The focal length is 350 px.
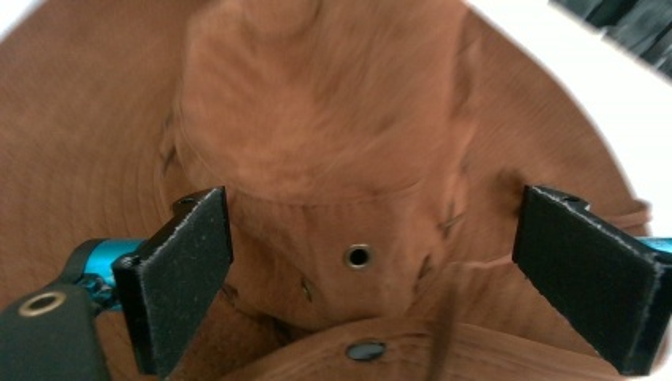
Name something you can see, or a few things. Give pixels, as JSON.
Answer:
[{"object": "metal eyelet", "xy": [360, 256]}]

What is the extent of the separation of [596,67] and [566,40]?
0.045m

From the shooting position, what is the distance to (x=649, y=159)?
26.4 centimetres

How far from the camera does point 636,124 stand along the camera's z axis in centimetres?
28.7

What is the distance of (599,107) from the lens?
0.966 ft

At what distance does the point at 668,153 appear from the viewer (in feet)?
0.890

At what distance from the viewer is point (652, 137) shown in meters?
0.280

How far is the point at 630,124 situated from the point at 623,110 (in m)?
0.018

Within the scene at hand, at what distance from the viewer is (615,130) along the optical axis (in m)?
0.279

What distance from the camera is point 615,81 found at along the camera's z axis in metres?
0.321

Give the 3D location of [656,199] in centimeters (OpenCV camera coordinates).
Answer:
(22.7, 0.7, 24.2)

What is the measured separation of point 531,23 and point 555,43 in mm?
37

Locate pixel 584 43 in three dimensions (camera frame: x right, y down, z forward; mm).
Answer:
(258, -152, 355)

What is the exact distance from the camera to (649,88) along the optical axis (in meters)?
0.321
